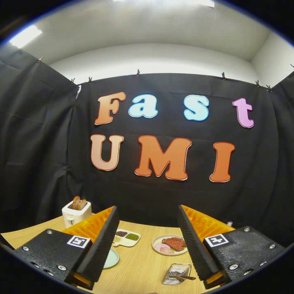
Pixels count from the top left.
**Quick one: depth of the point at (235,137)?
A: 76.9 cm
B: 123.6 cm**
A: 76.9 cm

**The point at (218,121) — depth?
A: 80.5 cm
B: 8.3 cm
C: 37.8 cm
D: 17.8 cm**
A: 80.5 cm

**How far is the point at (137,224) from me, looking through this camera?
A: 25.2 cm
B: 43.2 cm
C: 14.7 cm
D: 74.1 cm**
D: 74.1 cm

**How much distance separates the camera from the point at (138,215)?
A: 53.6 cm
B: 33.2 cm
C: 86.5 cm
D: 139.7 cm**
C: 86.5 cm

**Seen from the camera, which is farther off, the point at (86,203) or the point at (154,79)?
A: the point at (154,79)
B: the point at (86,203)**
A: the point at (154,79)

